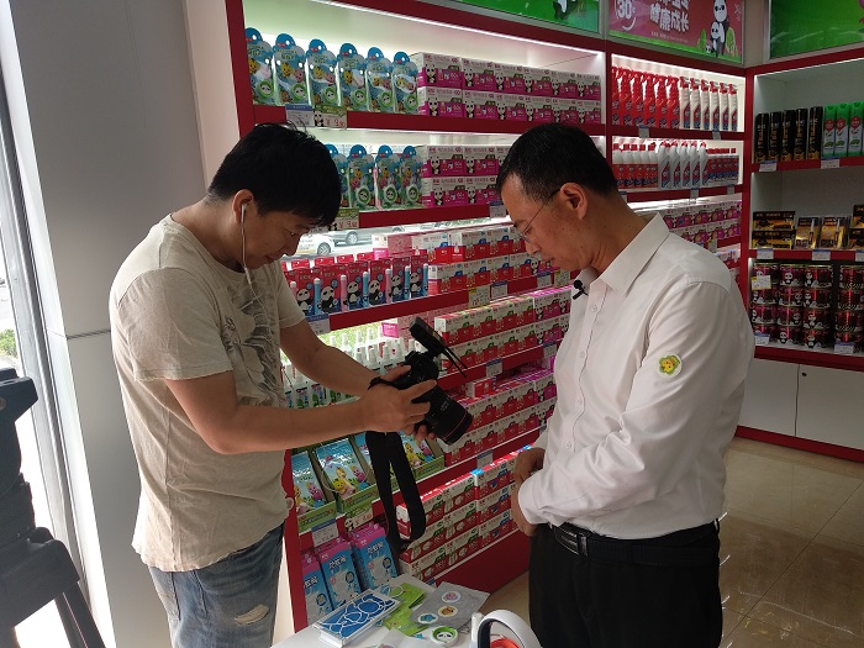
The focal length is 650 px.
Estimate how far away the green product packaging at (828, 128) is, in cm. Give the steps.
Opposite edges: (830, 104), (827, 158)
Actual size ~ 29.2 cm
Apparent size = sqrt((830 - 827)**2 + (158 - 104)**2) = 54 px
Depth = focal length * actual size / apparent size = 650 * 29.2 / 54 = 351.5 cm
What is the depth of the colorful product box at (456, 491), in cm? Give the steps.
Opposite edges: (442, 500), (475, 485)
Actual size ~ 13.8 cm
Apparent size = sqrt((475 - 442)**2 + (500 - 485)**2) = 36 px
Depth = focal length * actual size / apparent size = 650 * 13.8 / 36 = 249.2 cm
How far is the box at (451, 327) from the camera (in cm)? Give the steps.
Opposite edges: (433, 327), (474, 327)
Actual size ~ 15.1 cm
Apparent size = 474 - 433 = 41 px
Depth = focal length * actual size / apparent size = 650 * 15.1 / 41 = 239.4 cm
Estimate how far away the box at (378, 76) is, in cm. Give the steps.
Opposite edges: (376, 47), (380, 112)
Actual size ~ 20.9 cm
Apparent size = sqrt((380 - 376)**2 + (112 - 47)**2) = 65 px
Depth = focal length * actual size / apparent size = 650 * 20.9 / 65 = 209.0 cm
